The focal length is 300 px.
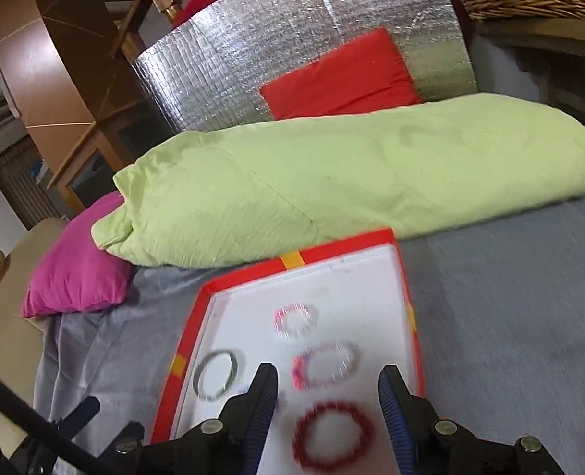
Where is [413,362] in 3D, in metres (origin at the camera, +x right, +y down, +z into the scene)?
(0.095, 0.097, 0.204)

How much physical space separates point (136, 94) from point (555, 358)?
1.271m

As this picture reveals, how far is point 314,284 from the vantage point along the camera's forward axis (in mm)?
334

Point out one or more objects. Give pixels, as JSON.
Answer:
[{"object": "dark red bracelet", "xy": [334, 435]}]

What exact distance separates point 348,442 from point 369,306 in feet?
0.434

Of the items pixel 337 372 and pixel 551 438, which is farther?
pixel 337 372

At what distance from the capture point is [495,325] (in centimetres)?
19.7

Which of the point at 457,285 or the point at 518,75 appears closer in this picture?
the point at 457,285

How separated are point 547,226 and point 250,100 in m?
0.885

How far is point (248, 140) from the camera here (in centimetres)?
42.2

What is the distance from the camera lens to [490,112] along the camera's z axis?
0.291 m

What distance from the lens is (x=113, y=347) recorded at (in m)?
0.493

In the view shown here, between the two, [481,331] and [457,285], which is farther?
[457,285]

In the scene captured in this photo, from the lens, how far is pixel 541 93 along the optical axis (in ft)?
2.008

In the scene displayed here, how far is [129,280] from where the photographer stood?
1.916ft

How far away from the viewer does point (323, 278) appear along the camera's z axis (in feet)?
1.099

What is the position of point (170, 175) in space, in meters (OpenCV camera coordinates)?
(-0.207, -0.112, 0.466)

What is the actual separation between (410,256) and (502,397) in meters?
0.185
